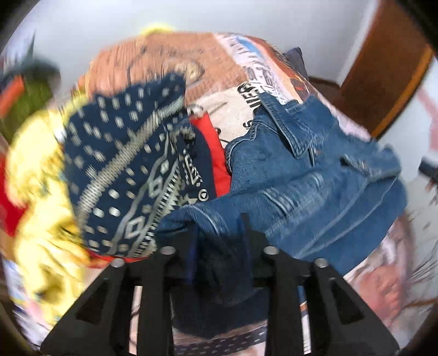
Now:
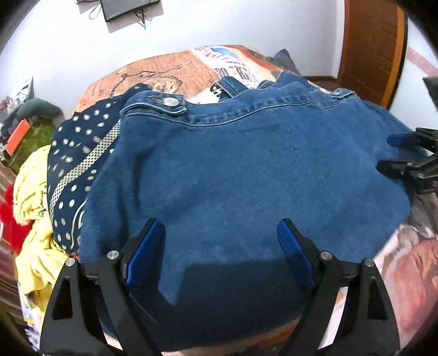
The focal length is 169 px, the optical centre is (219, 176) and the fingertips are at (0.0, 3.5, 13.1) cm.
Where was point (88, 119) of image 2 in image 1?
[118, 107]
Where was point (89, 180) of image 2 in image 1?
[130, 184]
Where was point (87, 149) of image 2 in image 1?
[120, 144]
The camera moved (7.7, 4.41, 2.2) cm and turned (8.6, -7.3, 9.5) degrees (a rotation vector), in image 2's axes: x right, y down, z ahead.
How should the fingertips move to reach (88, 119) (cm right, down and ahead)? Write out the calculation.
Match in image 1: (118, 107)
Lens distortion: too large to triangulate
Estimated depth ≈ 19.0 cm
Right of the camera ≈ -20.1 cm
Down from the camera ≈ -8.8 cm
Offset = (right, down, depth) − fingertips = (-20.1, -8.8, 19.0) − (0.0, 3.5, 13.1) = (-20.1, -12.3, 5.9) cm
Is that point where the fingertips would close? no
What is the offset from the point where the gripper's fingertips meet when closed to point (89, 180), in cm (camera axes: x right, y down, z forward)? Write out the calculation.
Match in image 1: (130, 184)
Lens distortion: too large to triangulate
Estimated depth ≈ 15.2 cm
Right of the camera ≈ -15.0 cm
Down from the camera ≈ 0.4 cm
Offset = (right, down, depth) − fingertips = (-15.0, 0.4, 15.2) − (0.0, 3.5, 13.1) = (-15.0, -3.1, 2.1) cm
Is that point where the fingertips would close? no
